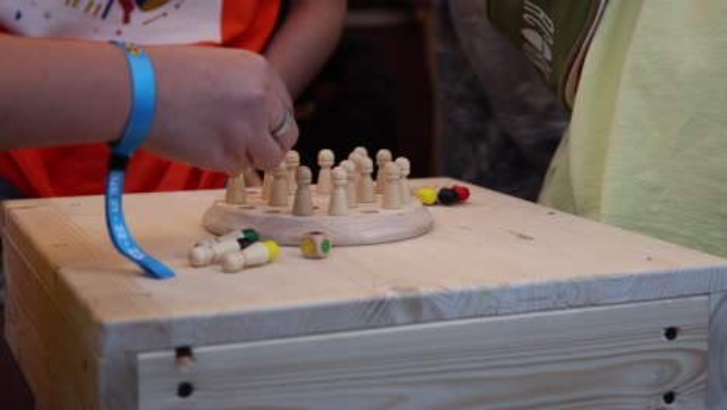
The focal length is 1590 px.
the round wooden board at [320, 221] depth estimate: 1.324 metres
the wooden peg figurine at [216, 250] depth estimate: 1.227 metres
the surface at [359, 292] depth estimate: 1.153 metres
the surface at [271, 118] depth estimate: 1.231 metres
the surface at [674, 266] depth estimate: 1.237 metres
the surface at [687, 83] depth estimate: 1.431 metres
